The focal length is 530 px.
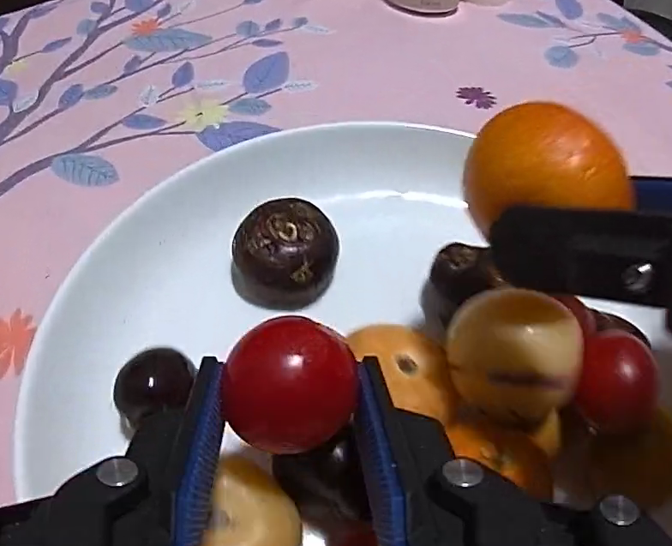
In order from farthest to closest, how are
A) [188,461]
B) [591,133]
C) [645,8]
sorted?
1. [645,8]
2. [591,133]
3. [188,461]

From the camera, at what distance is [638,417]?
5.31 inches

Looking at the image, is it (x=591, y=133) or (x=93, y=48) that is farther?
(x=93, y=48)

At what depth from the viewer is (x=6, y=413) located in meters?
0.17

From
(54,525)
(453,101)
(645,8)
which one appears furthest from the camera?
(645,8)

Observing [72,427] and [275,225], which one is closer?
[72,427]

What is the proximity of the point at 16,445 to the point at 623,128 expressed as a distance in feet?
1.22

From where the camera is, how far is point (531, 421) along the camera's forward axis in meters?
0.14

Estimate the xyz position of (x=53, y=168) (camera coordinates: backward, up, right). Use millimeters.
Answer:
(-258, 57, -156)

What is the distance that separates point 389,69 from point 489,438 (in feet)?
0.90

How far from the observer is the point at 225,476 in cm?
12.9

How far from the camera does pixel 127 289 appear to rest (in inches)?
7.32

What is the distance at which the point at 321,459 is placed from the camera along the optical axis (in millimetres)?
129

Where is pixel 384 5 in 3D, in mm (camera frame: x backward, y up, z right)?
(-408, 226, 45)

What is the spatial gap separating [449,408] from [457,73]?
265 millimetres

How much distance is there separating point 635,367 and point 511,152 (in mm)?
75

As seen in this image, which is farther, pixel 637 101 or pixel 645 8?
pixel 645 8

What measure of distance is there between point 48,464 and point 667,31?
162.1 cm

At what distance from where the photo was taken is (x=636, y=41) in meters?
0.39

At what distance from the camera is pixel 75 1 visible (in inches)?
15.69

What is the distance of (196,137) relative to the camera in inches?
11.09

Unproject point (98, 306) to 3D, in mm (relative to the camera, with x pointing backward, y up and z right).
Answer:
(-175, -13, -85)

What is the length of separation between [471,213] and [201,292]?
114 mm
